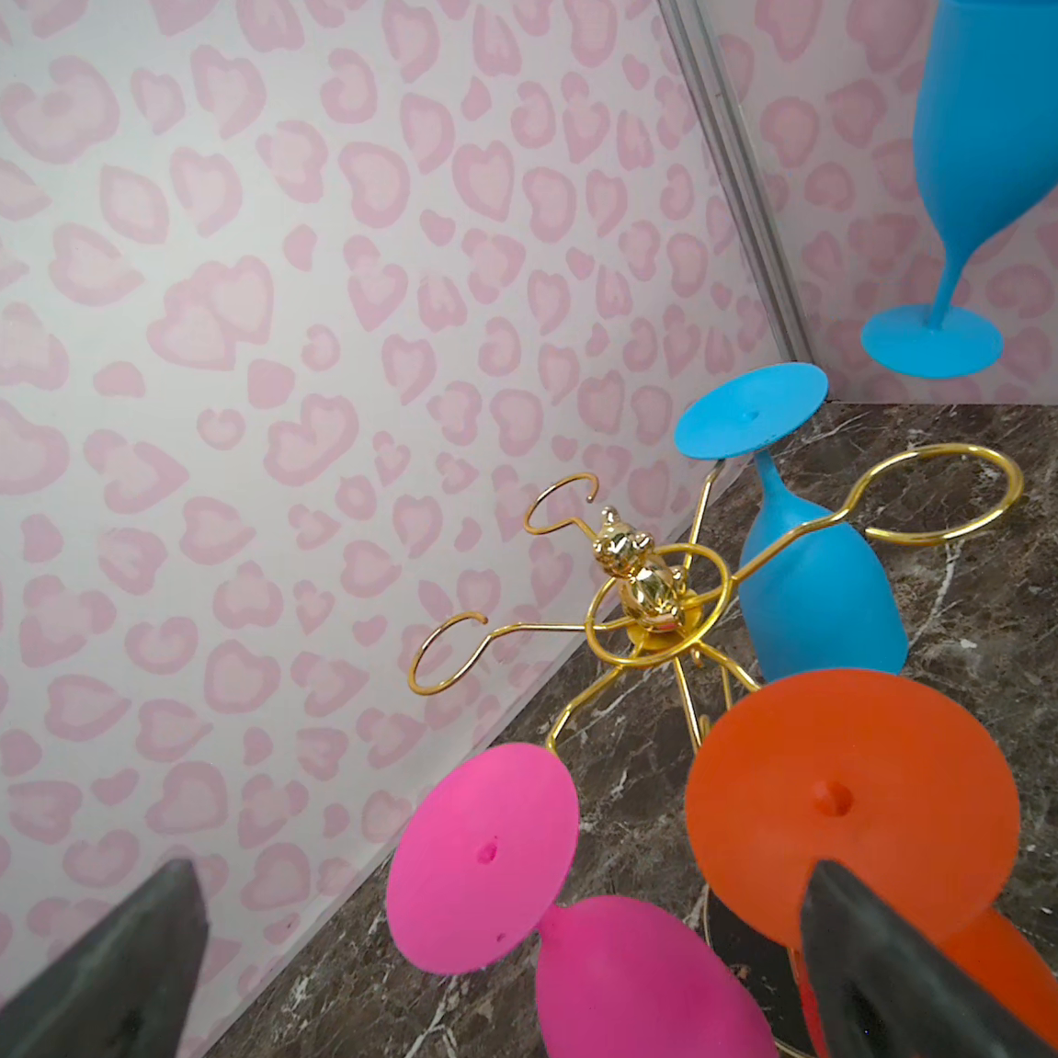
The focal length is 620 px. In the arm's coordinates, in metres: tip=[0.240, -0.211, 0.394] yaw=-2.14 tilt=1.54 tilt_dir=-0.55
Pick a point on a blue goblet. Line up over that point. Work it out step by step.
Blue goblet: at (1030, 62)
Spot straight below the gripper: below the picture
Offset right in the picture ≈ 0.252 m
Offset up in the picture ≈ 0.241 m
Picture right, in the arm's axes = (cos(yaw), sin(yaw)) = (cos(-2.14), sin(-2.14)) = (-0.539, -0.842)
Picture up, in the arm's axes = (-sin(yaw), cos(yaw)) = (0.842, -0.539)
Move = offset right * picture right + offset up * picture up = 0.252 * (-0.539, -0.842) + 0.241 * (0.842, -0.539) = (0.067, -0.342) m
Goal = tip + move = (0.240, -0.211) + (0.067, -0.342) = (0.307, -0.553) m
Length of the move = sqrt(0.067^2 + (-0.342)^2) = 0.349 m
Lined up already (within 0.02 m)? 0.349 >= 0.02, so no
